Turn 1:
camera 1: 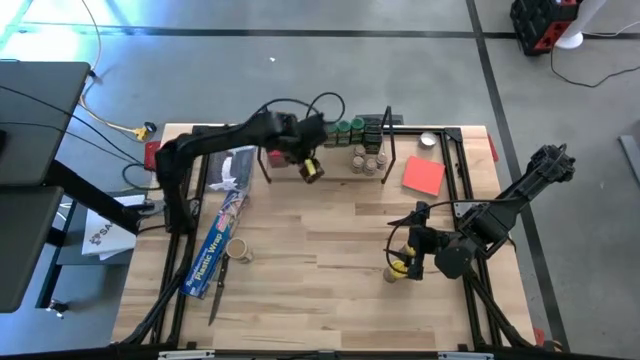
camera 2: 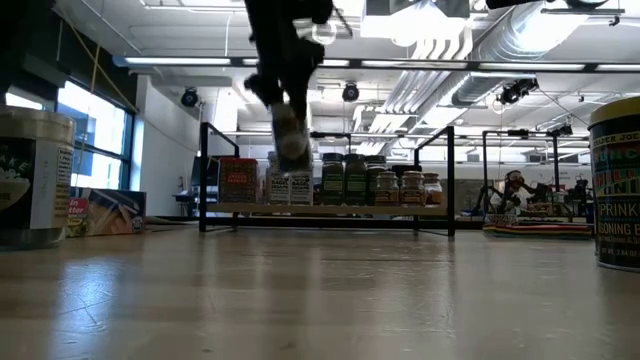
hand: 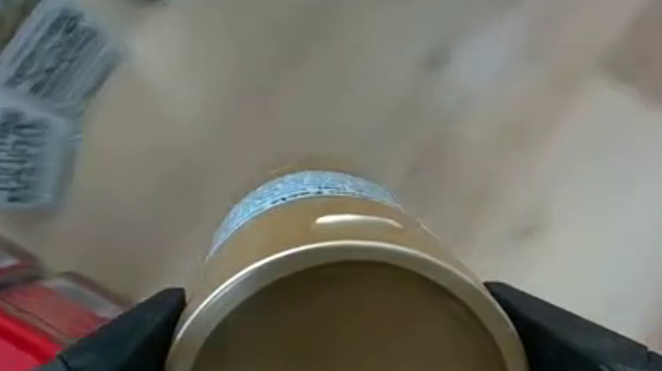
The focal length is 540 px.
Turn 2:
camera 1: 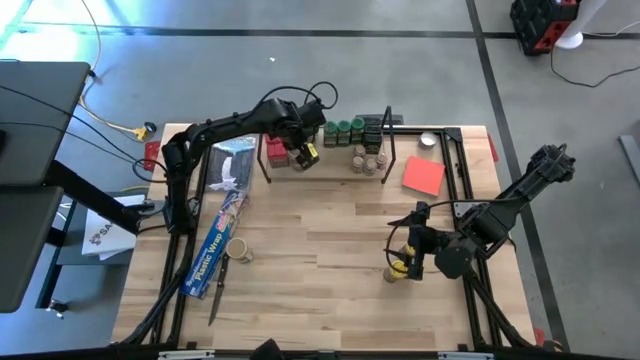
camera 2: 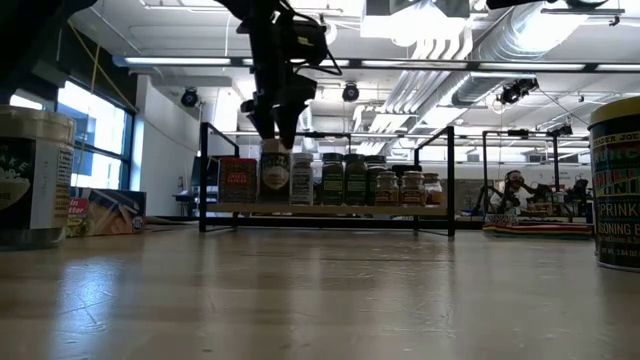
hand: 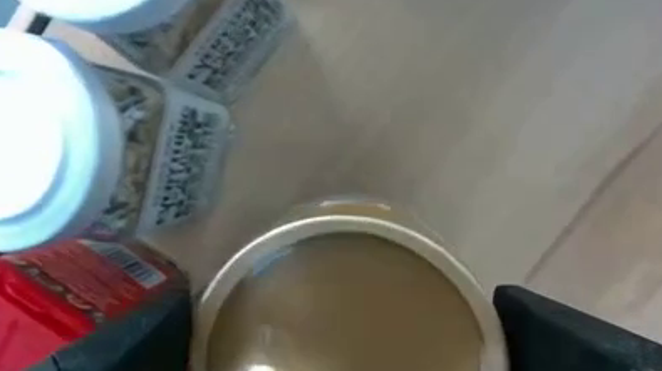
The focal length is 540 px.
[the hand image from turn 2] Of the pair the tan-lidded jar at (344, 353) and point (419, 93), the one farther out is point (419, 93).
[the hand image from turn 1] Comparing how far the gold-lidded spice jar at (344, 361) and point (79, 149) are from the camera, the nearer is the gold-lidded spice jar at (344, 361).
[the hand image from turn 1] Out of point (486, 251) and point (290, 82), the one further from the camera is point (486, 251).
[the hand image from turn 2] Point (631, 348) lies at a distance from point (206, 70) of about 12 cm.
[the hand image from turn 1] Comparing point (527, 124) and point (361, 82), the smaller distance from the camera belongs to point (361, 82).
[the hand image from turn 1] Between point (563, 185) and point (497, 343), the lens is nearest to point (497, 343).
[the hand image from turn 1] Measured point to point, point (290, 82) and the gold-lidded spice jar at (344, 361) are 18 cm apart.
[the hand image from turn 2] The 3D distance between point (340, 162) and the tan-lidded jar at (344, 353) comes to 12 cm.
